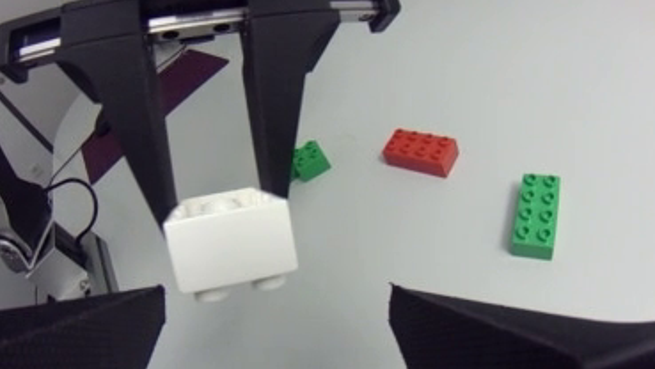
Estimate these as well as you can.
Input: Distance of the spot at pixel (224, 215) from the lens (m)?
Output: The spot at pixel (224, 215) sits 0.096 m from the camera.
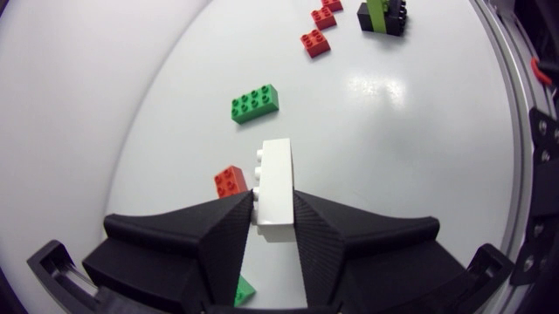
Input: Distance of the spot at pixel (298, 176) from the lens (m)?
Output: The spot at pixel (298, 176) sits 0.204 m from the camera.
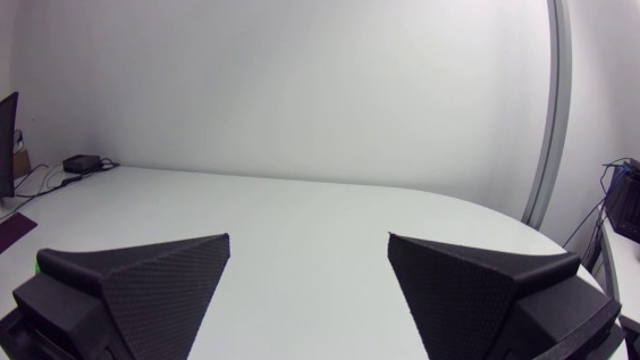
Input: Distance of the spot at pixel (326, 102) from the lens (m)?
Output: The spot at pixel (326, 102) sits 0.735 m from the camera.
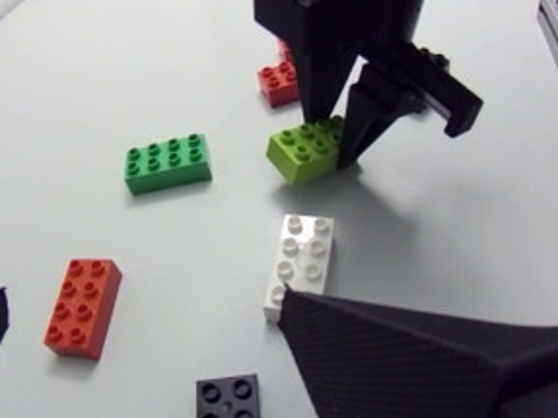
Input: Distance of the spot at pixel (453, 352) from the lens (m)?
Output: The spot at pixel (453, 352) sits 0.060 m from the camera.
